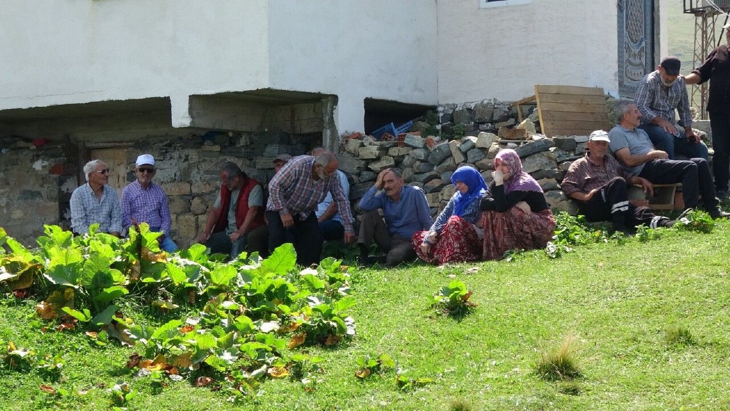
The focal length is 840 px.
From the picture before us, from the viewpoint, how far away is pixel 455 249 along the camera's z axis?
314 inches

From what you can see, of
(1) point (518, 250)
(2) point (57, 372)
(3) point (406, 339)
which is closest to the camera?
(2) point (57, 372)

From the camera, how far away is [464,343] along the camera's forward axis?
5367 mm

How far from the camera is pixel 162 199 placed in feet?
31.3

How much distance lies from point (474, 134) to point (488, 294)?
4723 mm

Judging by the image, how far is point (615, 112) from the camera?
10.1 m

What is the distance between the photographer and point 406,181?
31.9 ft

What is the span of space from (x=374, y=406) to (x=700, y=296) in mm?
2590

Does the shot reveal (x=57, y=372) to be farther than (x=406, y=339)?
No

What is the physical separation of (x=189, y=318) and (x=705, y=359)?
3.15 meters

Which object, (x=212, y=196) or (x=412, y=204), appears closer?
(x=412, y=204)

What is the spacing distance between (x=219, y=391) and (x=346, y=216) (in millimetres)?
4404

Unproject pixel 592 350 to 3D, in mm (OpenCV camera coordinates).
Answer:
(1363, 865, 5047)

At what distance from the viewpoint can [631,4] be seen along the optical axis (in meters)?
11.2

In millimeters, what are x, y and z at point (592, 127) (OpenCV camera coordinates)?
(2719, -938, 10094)

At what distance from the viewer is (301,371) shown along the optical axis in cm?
495

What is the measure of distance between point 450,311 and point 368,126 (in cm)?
609

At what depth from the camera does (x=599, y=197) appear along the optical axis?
8.57 meters

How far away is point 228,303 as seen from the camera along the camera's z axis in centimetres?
556

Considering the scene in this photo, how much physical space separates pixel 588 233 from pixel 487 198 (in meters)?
1.03

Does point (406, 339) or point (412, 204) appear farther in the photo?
point (412, 204)

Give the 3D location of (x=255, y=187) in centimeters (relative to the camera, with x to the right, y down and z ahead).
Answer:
(-127, -21, 974)

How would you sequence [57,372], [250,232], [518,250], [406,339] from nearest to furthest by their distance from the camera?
1. [57,372]
2. [406,339]
3. [518,250]
4. [250,232]
